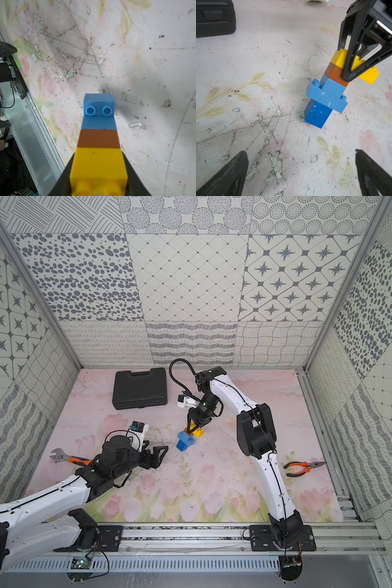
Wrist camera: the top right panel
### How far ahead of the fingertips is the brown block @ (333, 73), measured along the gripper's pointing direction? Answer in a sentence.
Moving straight along its axis, the tool tip reaches the level of the brown block @ (333, 73) after 10.1 cm.

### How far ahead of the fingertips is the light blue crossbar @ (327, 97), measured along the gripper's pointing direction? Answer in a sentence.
Moving straight along its axis, the tool tip reaches the level of the light blue crossbar @ (327, 97) after 9.7 cm.

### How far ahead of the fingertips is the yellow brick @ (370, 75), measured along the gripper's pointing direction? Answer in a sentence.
Moving straight along its axis, the tool tip reaches the level of the yellow brick @ (370, 75) after 10.2 cm.

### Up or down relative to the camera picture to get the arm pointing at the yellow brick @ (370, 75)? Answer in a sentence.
For the jaws to point directly at the yellow brick @ (370, 75), the camera frame direction is up.

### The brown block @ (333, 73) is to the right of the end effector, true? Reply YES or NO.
YES

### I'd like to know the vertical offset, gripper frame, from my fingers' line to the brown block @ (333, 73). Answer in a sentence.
In the tool frame, the up-or-down offset from the tool line to the brown block @ (333, 73) is 3.1 cm up.

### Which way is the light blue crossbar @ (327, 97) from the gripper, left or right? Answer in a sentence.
In this image, the light blue crossbar @ (327, 97) sits on the gripper's right.

